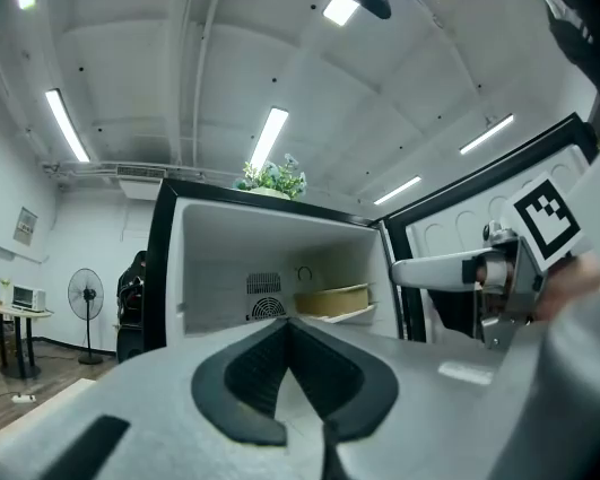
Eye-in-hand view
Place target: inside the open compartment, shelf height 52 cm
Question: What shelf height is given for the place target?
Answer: 52 cm

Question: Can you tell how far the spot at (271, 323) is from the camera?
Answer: 0.10 m

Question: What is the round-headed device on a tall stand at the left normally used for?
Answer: Blowing air to cool people

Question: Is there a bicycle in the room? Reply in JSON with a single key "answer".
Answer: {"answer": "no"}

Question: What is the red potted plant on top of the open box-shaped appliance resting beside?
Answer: The plant isn't red; it's green with pale bluish flowers.

